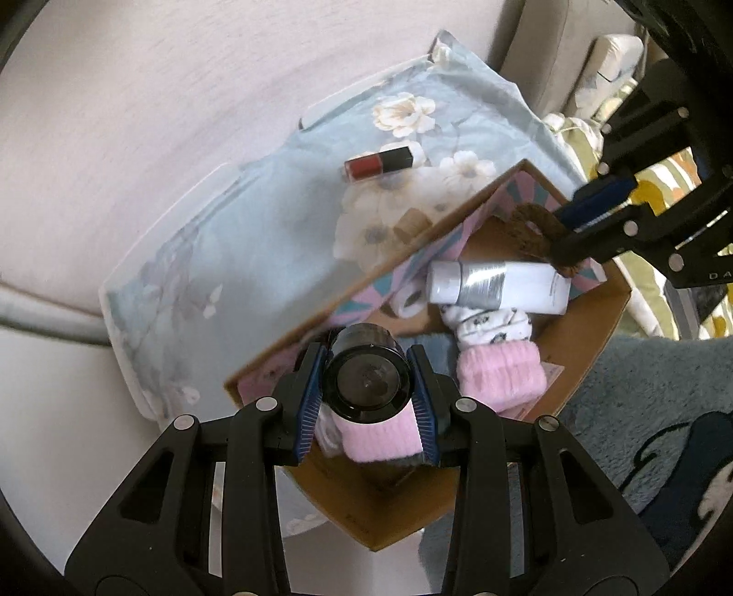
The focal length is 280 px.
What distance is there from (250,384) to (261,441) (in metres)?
0.120

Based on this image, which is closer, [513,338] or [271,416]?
[271,416]

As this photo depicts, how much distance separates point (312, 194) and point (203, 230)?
135mm

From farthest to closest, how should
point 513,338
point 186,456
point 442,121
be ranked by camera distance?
1. point 442,121
2. point 513,338
3. point 186,456

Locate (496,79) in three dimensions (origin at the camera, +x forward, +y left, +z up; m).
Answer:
(0.328, -0.229, 0.388)

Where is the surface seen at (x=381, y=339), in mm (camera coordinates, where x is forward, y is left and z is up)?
(115, -7, -14)

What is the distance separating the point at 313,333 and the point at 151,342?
0.642ft

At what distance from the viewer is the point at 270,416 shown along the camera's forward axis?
7.7 centimetres

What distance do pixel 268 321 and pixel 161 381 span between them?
0.459 feet

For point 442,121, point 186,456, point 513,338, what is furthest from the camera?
point 442,121

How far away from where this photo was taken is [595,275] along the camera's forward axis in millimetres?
225

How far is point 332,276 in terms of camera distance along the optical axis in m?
0.313

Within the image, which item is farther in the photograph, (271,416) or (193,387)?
(193,387)

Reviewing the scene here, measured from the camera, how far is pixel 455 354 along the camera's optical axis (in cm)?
25.8

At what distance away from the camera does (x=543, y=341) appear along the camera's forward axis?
26.4 centimetres

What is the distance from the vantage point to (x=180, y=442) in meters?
0.063

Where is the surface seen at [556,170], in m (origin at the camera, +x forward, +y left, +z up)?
(0.322, -0.296, 0.206)

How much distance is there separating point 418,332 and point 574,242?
19.3cm

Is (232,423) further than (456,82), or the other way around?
(456,82)

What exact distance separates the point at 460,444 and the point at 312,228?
285 millimetres

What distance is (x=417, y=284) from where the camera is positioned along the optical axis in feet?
0.861

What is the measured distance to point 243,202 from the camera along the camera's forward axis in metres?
0.288

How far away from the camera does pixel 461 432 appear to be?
0.073 metres
